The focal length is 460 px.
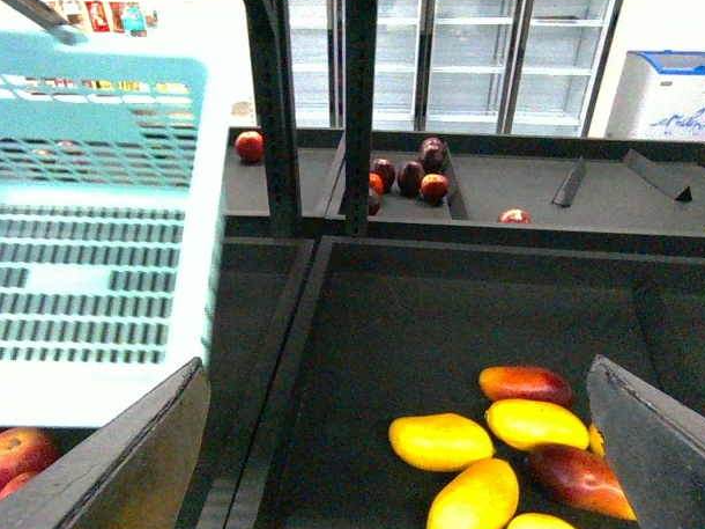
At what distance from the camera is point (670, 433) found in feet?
0.25

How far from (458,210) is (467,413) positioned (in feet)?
1.93

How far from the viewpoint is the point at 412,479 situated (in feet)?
1.71

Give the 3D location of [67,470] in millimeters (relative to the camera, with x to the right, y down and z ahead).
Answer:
(-42, 30, 67)

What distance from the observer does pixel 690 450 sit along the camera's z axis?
2.83 inches

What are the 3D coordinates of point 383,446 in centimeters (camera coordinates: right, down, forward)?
(3.7, 22.1, 55.9)

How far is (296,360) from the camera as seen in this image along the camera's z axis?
2.001ft

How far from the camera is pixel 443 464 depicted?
518 mm

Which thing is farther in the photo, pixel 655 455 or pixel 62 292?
pixel 62 292

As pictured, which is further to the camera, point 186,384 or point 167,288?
point 167,288

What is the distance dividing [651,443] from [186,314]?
0.27 meters

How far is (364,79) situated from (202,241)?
53.9 cm

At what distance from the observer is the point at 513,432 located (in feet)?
1.79

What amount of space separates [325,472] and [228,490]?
0.12 m

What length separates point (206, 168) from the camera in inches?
13.56

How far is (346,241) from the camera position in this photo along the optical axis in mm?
873

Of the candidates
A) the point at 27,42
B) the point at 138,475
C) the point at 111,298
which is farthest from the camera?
the point at 111,298

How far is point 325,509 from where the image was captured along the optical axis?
0.49 meters

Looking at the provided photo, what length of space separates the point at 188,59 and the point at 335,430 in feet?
1.46

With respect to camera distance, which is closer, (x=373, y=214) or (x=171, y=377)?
(x=171, y=377)

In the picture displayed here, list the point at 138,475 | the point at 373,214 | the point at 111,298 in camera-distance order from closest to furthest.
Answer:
the point at 138,475 → the point at 111,298 → the point at 373,214

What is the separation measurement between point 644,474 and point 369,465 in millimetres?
497

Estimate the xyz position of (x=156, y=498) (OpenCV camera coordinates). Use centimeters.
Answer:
(-3.4, 4.0, 7.8)
